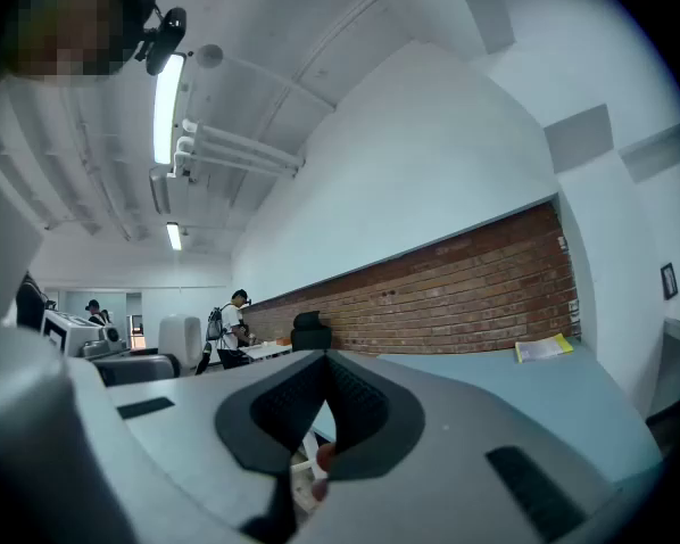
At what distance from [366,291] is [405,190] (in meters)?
0.78

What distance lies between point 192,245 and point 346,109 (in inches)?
177.49

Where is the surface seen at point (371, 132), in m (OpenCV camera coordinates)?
(0.250, -1.062, 1.090)

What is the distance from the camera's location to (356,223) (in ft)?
4.05

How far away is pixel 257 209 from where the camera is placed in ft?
9.26

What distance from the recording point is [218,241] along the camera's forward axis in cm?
366.8

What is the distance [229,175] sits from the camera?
79.02 inches

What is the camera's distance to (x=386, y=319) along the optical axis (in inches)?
47.83

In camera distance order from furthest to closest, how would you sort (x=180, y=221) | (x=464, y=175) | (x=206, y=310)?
(x=206, y=310) > (x=180, y=221) > (x=464, y=175)

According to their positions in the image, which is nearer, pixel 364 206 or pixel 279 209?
pixel 364 206

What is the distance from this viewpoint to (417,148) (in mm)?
866

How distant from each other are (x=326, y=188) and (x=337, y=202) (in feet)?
0.70

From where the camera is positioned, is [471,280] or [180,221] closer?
[471,280]

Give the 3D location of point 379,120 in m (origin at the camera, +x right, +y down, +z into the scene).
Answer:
(0.309, -1.141, 1.028)

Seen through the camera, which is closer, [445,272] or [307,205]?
[445,272]

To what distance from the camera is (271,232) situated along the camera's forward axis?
2.33 meters

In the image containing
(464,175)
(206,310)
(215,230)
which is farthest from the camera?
(206,310)

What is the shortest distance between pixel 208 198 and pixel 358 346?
10.296 ft

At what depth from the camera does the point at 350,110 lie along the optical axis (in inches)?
47.96

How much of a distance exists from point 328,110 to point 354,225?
4.537ft

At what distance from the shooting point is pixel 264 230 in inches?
99.35

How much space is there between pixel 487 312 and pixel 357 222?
3.270ft

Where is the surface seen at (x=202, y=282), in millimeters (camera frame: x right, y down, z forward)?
(-3533, 293, 3693)
